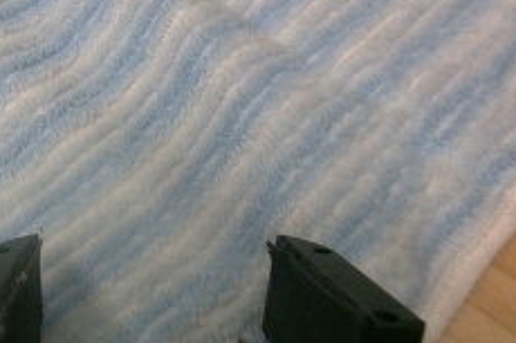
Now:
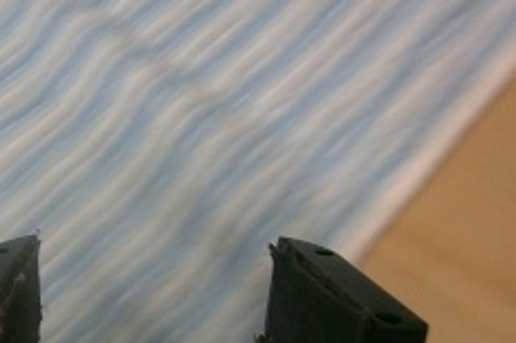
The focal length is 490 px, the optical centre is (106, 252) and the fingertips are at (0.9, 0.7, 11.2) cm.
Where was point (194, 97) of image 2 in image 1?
[254, 50]
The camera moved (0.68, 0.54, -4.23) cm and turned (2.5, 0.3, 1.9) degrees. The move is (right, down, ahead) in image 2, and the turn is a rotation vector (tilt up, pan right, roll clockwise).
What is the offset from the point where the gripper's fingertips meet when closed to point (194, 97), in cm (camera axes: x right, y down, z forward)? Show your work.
Match in image 1: (254, 50)
Lens distortion: small
With the camera's turn undone = (254, 50) rotated by (-2.5, -0.3, -1.9) degrees = (242, 70)
Disparity in x = 242 - 194 = 48 px
Pixels from centre = 242 - 106 = 136 px
Depth = (focal length · move right - pixels from centre · move ahead) / disparity = (490 · 0.68 - 136 · (-4.23)) / 48 = (333.2 - (-575.28)) / 48 = 908.48 / 48 = 18.9 cm
Right of the camera = (x - centre x) · depth / focal length = (194 - 106) · 18.9 / 490 = 3.4 cm
Down from the camera = (y - centre y) · depth / focal length = (97 - 252) · 18.9 / 490 = -6.0 cm
Offset = (right, down, depth) - fingertips = (3.4, -6.0, 18.9) - (0.9, 0.7, 11.2) = (2.5, -6.7, 7.7) cm
Would the fingertips close on that exact spot? no
